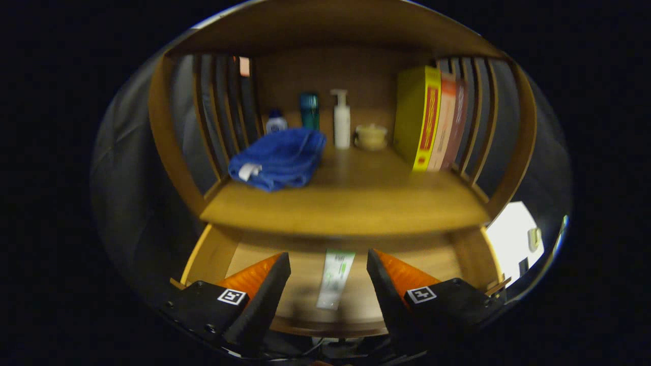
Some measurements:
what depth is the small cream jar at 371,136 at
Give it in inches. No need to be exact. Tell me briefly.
16 inches from the camera.
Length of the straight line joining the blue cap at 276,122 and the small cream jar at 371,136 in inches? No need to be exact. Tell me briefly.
11 inches or so.
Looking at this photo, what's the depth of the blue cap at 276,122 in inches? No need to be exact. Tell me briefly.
About 17 inches.
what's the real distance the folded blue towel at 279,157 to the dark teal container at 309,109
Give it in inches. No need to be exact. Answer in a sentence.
The distance is about 9 inches.
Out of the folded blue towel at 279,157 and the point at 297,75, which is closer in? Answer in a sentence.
It looks like the folded blue towel at 279,157 is nearer.
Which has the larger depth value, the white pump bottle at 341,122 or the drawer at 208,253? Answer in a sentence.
It would be the white pump bottle.
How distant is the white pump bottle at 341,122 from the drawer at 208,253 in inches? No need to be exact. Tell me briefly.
18 inches or so.
